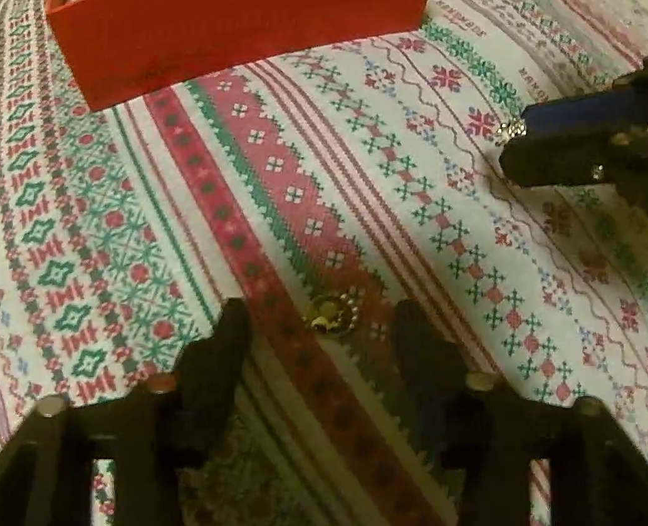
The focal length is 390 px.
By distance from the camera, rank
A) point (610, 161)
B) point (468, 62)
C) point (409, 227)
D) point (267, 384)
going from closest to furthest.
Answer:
point (610, 161)
point (267, 384)
point (409, 227)
point (468, 62)

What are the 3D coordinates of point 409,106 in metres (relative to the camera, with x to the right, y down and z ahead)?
(0.038, -0.069, 0.158)

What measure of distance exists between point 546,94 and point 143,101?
0.671 feet

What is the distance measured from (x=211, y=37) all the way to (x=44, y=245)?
109mm

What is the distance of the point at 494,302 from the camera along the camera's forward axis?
0.130 meters

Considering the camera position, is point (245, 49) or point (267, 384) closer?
point (267, 384)

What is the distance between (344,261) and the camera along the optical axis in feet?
0.438

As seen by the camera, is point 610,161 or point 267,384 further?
point 267,384

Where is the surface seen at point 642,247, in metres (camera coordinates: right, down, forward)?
(0.160, -0.001, 0.145)

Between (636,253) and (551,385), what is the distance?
0.088 meters

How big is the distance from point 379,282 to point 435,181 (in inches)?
1.90

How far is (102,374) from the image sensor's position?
11.0cm

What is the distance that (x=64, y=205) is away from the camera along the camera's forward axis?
12.3cm

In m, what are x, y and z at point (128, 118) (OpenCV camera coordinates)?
(-0.084, -0.060, 0.141)

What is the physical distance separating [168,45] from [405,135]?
10.7cm

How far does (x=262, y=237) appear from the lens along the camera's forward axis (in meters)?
0.133

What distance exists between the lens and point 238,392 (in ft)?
0.372

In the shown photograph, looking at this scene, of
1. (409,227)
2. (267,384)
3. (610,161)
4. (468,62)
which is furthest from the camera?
(468,62)

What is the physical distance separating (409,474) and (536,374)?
0.186 ft

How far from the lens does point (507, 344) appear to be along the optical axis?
0.124 metres

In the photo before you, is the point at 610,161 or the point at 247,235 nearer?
the point at 610,161

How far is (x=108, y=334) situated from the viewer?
114mm

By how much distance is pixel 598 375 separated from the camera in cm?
12.1
